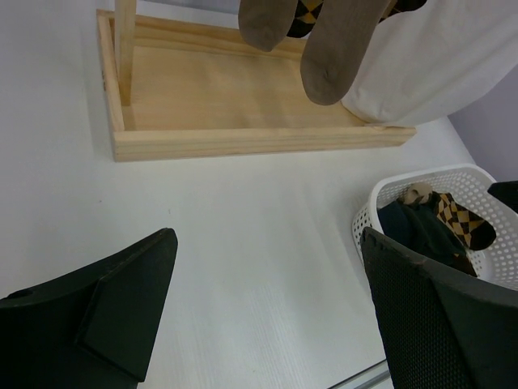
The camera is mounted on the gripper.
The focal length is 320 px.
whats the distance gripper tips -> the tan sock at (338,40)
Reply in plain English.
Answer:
The gap between the jaw tips and the tan sock at (338,40) is about 13.0 inches.
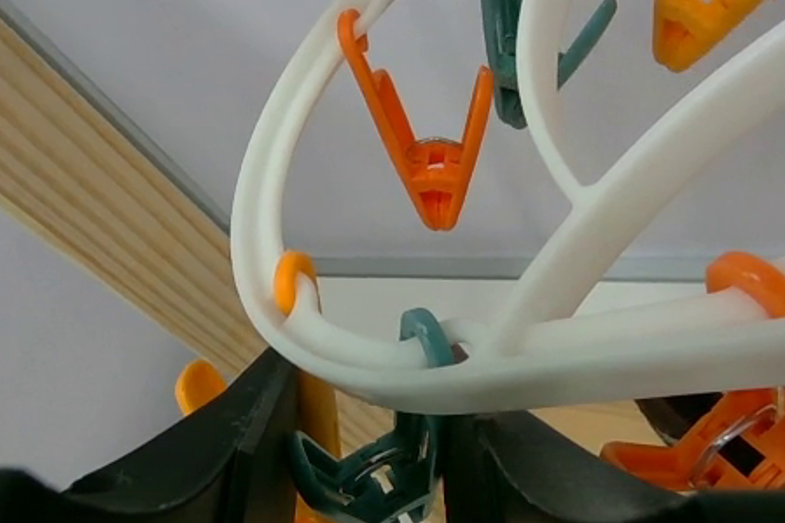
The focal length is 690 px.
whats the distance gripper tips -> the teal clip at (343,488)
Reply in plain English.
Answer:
The gap between the jaw tips and the teal clip at (343,488) is about 1.3 inches.
